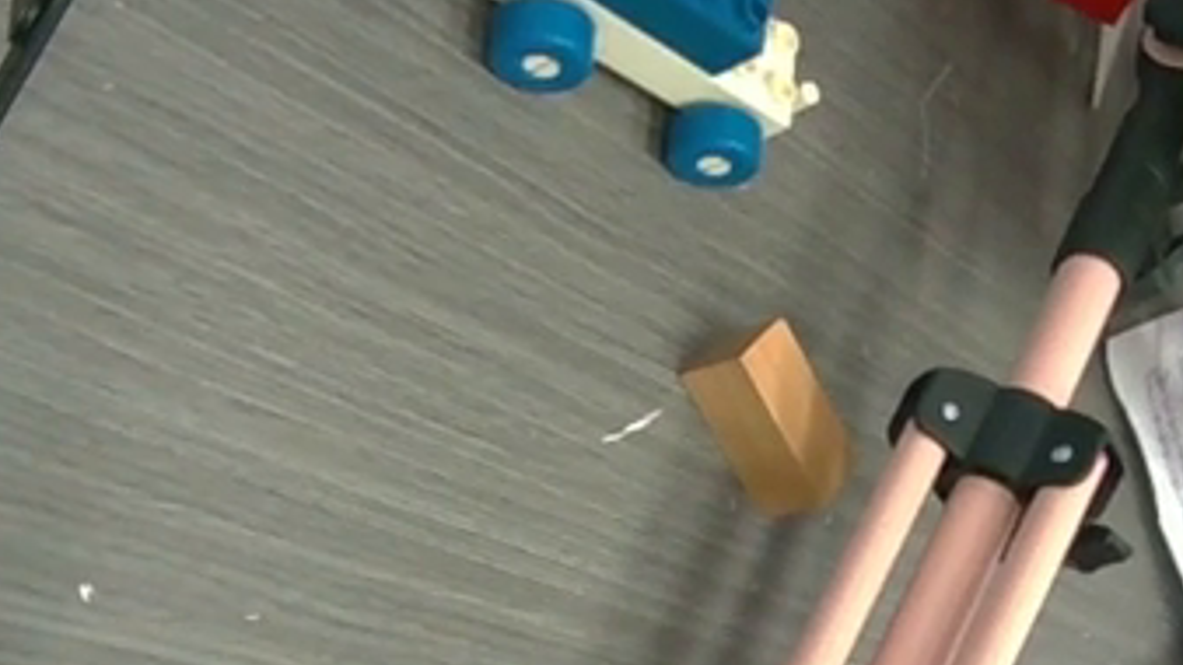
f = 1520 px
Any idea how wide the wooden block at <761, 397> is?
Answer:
0.033 metres
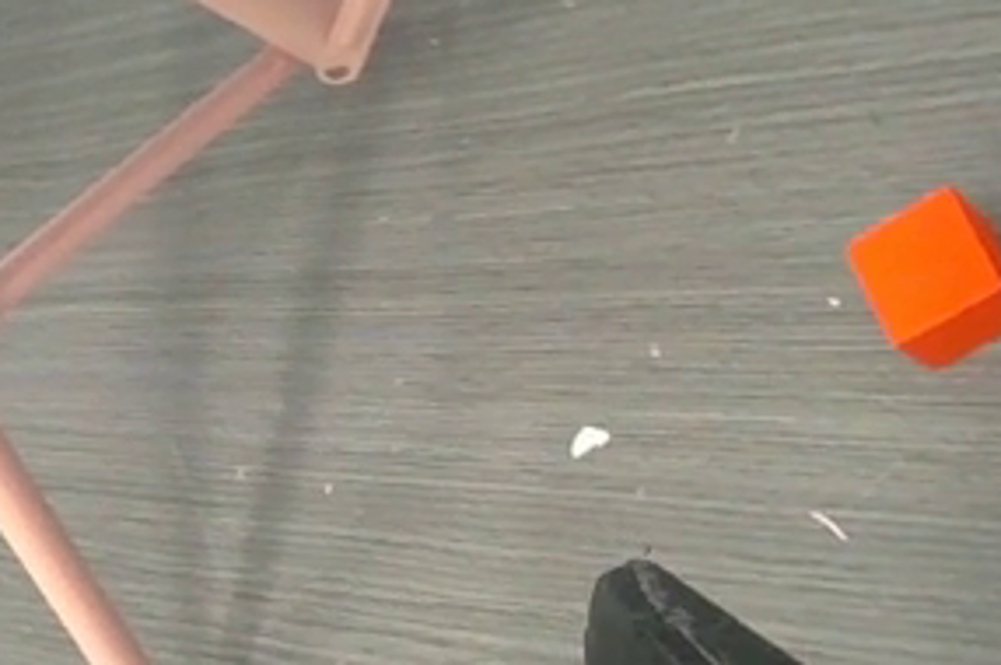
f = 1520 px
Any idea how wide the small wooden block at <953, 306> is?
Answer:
0.027 metres
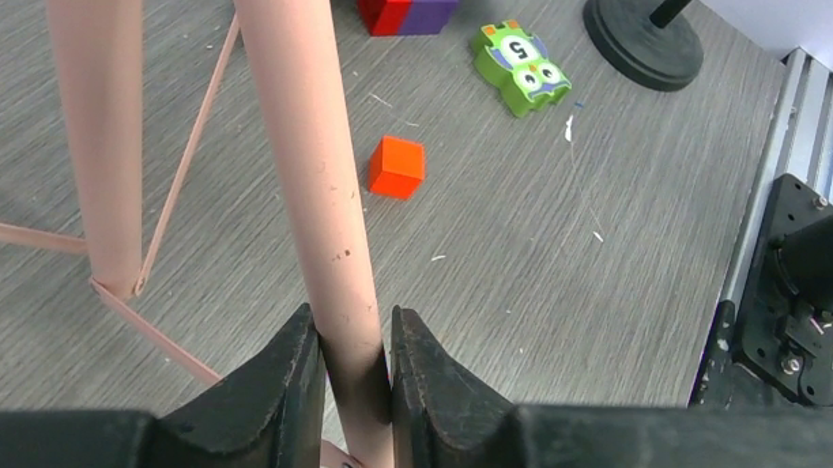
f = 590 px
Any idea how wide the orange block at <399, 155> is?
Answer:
0.032 metres
